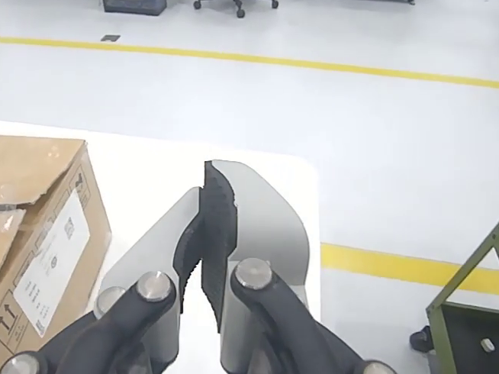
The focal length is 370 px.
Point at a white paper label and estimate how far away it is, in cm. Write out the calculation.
Position in the image: (40, 288)
Edges: (27, 318), (80, 203)
Apparent size = sqrt((80 - 27)^2 + (318 - 203)^2) = 127 px
Physical size ≈ 12.7 cm
Distance = focal length * physical size / apparent size = 370 * 12.7 / 127 = 37.0 cm
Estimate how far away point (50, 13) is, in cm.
287.0
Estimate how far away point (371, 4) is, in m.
3.06
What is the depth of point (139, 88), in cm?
203.3
